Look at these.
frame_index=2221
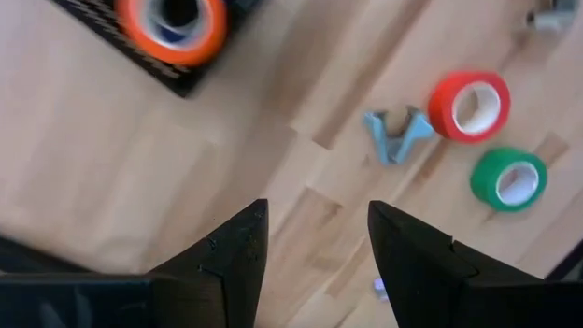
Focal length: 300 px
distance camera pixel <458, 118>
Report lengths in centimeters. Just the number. 28.6
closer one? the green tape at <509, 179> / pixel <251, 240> pixel <251, 240>
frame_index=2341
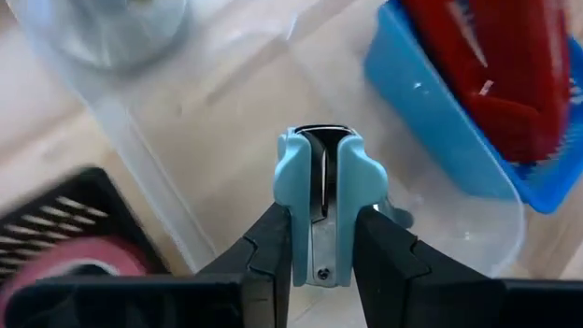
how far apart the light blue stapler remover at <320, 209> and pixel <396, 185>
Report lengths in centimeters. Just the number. 13.9
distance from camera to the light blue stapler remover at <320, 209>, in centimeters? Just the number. 9.3
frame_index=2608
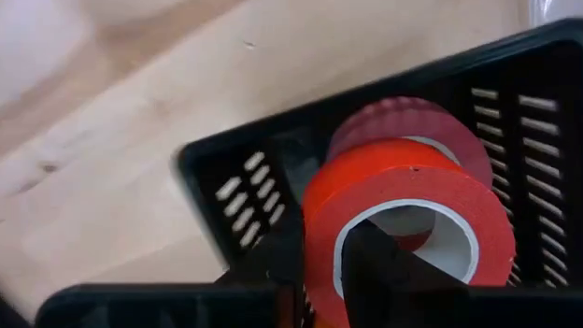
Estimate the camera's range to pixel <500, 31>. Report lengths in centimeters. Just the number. 11.2
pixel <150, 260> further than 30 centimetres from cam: Nope.
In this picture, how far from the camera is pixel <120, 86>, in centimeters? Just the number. 14.4
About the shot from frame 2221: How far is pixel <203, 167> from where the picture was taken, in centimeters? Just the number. 27.5
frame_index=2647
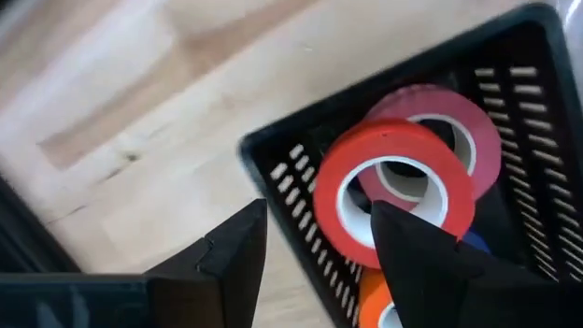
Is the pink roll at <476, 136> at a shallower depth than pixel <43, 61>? Yep.
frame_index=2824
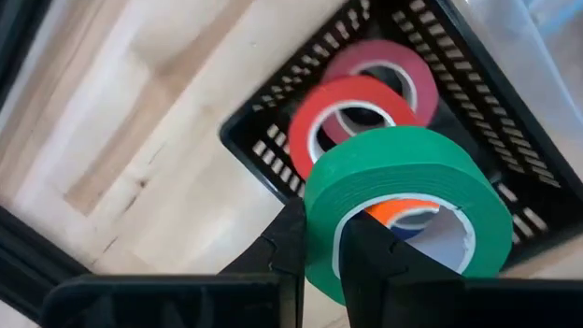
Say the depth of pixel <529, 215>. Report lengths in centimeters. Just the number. 16.1
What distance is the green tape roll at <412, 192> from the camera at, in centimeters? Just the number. 8.0
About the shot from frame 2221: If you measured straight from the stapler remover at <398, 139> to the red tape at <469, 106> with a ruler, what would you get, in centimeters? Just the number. 7.9
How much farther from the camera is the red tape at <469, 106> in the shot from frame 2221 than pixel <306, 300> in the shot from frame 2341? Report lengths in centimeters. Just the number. 9.9
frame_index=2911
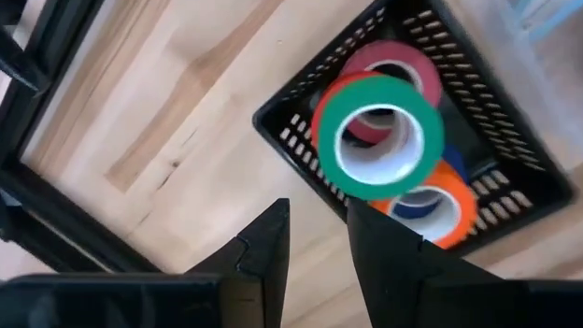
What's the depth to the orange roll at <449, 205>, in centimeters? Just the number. 18.9
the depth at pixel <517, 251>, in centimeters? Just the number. 24.2
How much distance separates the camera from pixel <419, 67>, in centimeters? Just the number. 17.3
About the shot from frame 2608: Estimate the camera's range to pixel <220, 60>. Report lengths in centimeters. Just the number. 13.2
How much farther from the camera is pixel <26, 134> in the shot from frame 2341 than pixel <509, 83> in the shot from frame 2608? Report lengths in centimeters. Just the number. 8.0
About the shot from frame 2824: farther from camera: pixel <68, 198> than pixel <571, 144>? Yep.
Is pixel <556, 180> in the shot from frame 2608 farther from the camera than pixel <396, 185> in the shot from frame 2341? Nope.
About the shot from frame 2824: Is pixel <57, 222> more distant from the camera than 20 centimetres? Yep.
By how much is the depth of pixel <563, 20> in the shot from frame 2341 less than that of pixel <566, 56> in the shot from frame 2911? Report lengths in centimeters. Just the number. 2.8
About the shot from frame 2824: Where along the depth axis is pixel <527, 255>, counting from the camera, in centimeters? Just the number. 15.3
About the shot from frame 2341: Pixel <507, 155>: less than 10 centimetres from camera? Nope.
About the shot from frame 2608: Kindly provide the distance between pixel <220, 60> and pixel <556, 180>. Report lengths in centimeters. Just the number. 12.7
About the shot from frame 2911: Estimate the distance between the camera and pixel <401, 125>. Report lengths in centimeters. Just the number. 15.6
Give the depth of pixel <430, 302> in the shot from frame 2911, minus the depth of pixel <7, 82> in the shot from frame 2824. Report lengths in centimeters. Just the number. -15.2
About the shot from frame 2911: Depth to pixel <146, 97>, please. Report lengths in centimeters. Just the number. 23.8
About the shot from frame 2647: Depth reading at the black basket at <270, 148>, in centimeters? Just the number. 12.6
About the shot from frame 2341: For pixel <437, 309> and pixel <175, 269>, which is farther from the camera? pixel <175, 269>
